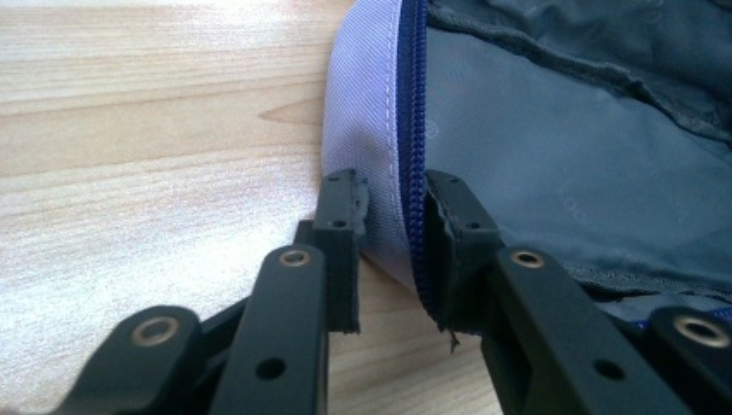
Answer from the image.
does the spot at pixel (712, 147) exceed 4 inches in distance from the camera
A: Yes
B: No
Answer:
A
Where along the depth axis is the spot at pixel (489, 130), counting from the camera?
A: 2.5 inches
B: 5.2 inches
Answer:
B
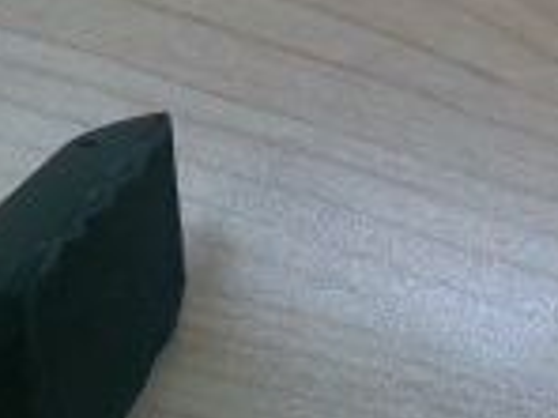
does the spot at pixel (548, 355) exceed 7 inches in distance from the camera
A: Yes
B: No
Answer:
B
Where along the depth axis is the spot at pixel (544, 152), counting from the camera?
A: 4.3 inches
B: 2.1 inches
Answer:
A
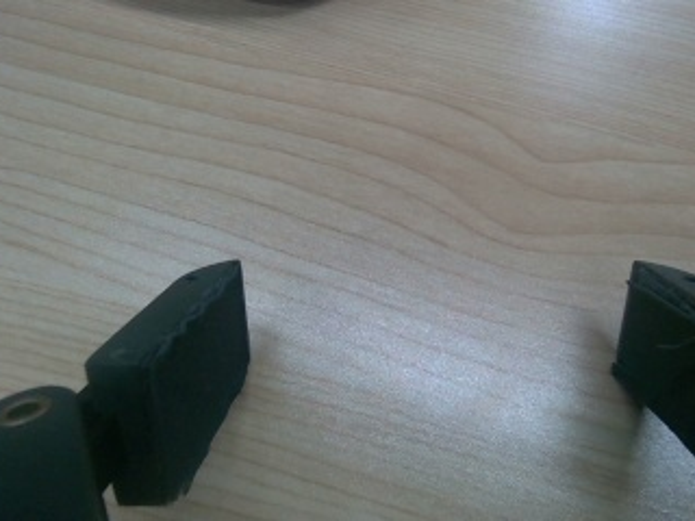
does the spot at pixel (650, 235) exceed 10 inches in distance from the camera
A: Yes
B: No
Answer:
B
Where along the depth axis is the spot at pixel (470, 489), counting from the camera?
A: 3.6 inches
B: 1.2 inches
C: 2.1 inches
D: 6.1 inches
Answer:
A
